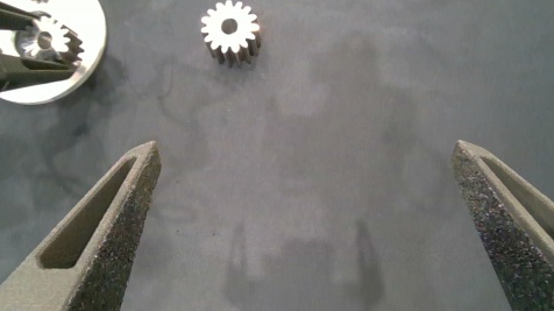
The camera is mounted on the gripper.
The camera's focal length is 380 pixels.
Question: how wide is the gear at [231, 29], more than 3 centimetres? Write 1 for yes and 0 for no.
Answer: 1

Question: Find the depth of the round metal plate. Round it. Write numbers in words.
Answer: thirty-seven centimetres

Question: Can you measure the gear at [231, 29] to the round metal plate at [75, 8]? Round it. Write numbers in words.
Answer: seventeen centimetres

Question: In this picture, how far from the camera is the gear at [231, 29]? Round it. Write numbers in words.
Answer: thirty-four centimetres

